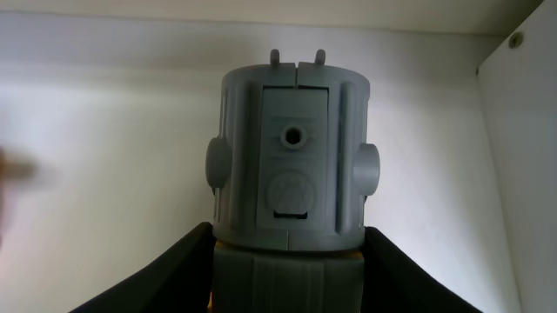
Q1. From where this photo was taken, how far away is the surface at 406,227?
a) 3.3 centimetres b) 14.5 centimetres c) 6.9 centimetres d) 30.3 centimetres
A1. b) 14.5 centimetres

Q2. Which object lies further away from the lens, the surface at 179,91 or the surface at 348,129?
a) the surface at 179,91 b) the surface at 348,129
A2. a) the surface at 179,91

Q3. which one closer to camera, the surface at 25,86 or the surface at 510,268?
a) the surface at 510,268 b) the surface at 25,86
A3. a) the surface at 510,268

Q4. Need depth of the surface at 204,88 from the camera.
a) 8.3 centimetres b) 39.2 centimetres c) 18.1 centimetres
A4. c) 18.1 centimetres

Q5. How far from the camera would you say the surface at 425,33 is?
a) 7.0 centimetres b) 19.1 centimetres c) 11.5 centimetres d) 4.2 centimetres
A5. b) 19.1 centimetres

